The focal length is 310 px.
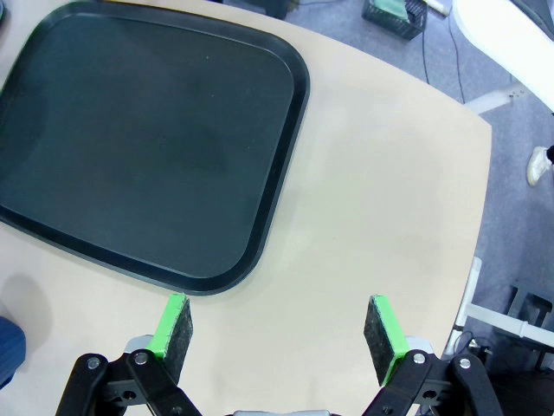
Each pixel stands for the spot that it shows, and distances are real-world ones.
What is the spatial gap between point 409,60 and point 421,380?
1.584 m

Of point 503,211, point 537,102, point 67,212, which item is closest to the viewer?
point 67,212

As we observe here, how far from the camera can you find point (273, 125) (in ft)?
0.981

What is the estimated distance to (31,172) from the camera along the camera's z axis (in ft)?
0.839

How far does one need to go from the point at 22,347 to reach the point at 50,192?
0.182 meters

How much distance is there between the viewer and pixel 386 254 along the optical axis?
0.322 m

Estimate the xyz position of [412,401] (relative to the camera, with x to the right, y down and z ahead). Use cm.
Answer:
(4.1, 5.7, 7.8)

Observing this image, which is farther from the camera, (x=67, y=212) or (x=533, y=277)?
(x=533, y=277)

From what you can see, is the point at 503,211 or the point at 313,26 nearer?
the point at 313,26

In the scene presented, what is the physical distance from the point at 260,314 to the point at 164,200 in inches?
5.67

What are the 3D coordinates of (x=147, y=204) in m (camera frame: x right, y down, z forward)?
(-0.123, -0.010, 0.278)

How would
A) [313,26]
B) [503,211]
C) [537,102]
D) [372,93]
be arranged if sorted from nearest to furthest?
1. [372,93]
2. [313,26]
3. [503,211]
4. [537,102]

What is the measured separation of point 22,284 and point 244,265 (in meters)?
0.253

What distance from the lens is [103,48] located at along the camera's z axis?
26.8 cm

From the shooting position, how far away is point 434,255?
333mm

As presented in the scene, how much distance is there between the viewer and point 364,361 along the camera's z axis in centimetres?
31.8

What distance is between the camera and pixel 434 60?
1336 millimetres

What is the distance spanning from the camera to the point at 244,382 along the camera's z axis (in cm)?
29.6

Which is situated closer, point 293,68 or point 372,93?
point 293,68

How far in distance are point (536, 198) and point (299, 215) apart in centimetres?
189.3

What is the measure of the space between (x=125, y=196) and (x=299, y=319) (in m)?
0.211

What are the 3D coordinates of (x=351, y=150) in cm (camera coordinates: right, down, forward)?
(7.6, -6.7, 31.6)

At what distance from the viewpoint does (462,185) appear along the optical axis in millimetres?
342
